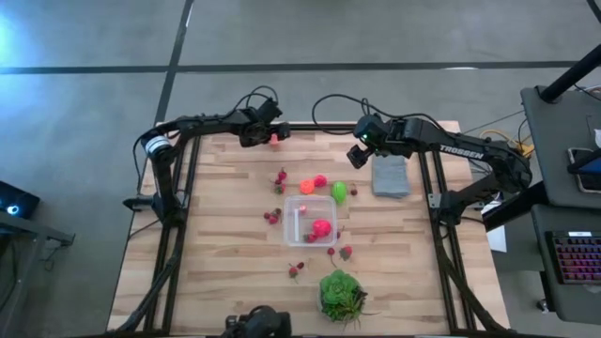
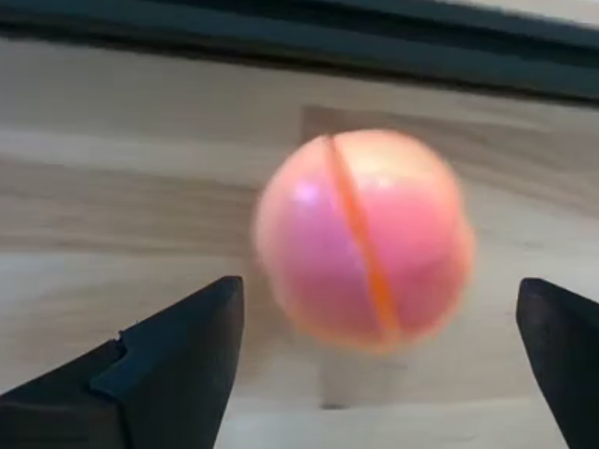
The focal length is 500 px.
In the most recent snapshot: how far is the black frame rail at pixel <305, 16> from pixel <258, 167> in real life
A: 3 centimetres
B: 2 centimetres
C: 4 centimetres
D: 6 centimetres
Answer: C
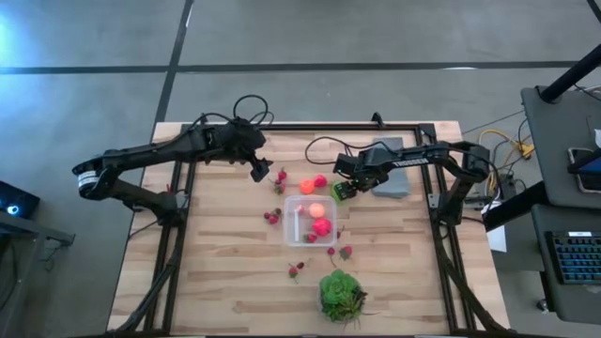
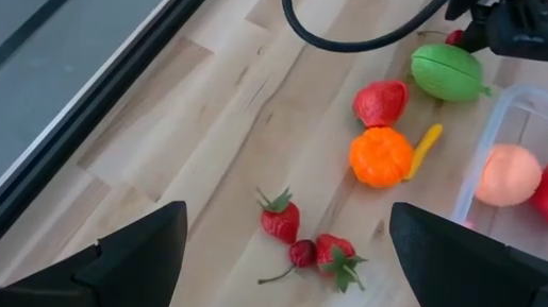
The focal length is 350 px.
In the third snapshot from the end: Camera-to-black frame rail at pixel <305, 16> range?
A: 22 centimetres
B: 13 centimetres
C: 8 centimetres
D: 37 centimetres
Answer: B
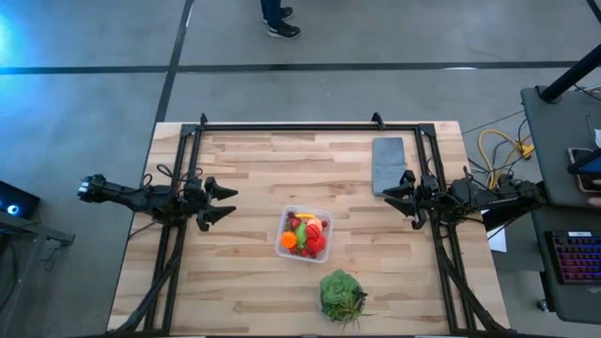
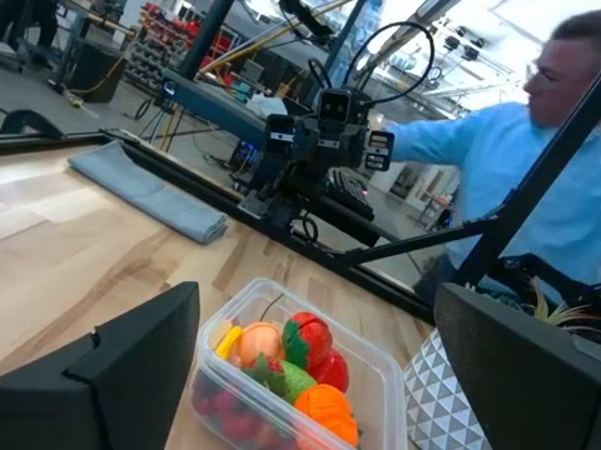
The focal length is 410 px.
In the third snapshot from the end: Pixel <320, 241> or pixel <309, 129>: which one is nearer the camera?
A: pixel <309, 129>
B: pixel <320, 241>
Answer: B
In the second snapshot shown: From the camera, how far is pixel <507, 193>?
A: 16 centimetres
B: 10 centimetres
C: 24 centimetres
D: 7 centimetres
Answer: A
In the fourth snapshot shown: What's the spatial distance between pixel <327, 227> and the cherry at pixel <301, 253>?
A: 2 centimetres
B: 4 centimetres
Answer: B
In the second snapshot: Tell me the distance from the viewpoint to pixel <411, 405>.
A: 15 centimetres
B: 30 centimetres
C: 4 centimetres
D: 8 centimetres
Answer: A
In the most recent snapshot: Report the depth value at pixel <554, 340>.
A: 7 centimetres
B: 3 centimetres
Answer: A
